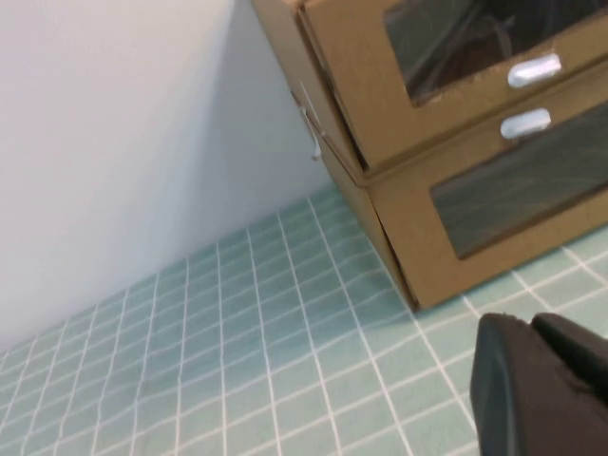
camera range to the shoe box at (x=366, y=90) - 40.2 cm
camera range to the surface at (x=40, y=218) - 72.8 cm
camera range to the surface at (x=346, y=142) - 42.9 cm
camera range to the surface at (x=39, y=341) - 77.1 cm
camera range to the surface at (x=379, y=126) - 41.5 cm
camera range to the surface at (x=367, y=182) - 44.1 cm
